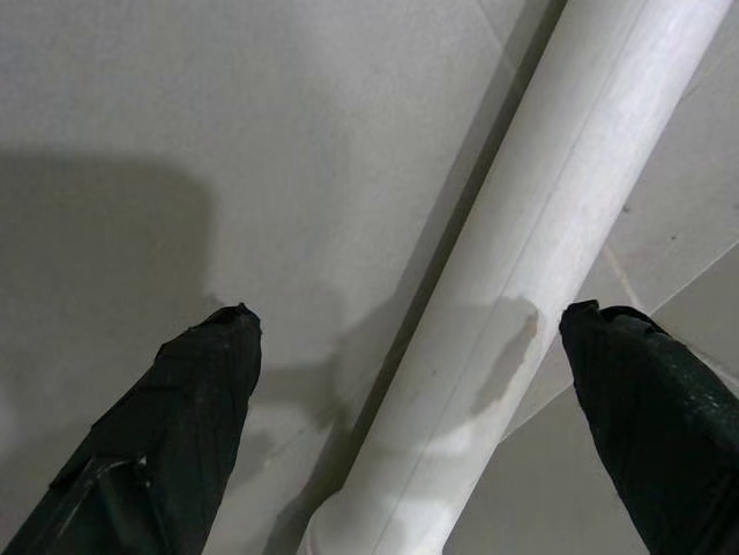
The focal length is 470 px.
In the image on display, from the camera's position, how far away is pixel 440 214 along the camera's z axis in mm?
164

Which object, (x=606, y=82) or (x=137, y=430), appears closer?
(x=137, y=430)

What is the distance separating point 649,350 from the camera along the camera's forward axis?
7.5cm

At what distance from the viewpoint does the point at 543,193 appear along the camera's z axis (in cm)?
13.9

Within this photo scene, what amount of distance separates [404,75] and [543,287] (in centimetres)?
7.7

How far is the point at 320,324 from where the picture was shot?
16.7cm

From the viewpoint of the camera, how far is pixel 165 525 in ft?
0.210

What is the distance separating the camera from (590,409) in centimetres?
9.2

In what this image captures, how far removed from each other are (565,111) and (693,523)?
10.8 centimetres

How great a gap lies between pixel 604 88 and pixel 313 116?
8.3cm

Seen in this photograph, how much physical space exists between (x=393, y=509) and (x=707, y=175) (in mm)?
189

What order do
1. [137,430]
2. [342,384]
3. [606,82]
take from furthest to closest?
[342,384], [606,82], [137,430]

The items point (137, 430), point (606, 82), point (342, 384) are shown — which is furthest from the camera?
point (342, 384)

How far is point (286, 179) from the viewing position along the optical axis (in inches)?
5.41

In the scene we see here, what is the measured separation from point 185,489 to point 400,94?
0.118 metres

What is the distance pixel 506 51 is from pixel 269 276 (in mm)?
104

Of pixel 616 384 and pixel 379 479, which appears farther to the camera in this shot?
pixel 379 479

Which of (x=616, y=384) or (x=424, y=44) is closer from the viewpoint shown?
(x=616, y=384)

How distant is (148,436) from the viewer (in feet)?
0.202

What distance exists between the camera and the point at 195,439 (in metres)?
0.071

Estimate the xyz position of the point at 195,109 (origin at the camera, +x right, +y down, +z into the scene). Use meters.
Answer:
(-0.045, -0.043, 0.120)

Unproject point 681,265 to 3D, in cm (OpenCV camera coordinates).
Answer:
(14.7, -0.5, 21.9)

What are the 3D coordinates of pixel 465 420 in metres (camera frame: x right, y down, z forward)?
(0.032, 0.048, 0.154)
